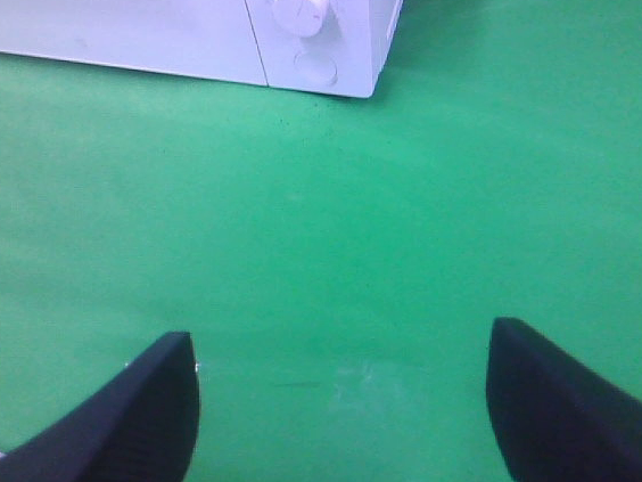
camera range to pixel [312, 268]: 16.5 inches.
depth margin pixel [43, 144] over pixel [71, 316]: 3.0 inches.
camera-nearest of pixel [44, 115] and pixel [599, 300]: Pixel [599, 300].
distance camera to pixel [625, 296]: 15.5 inches.
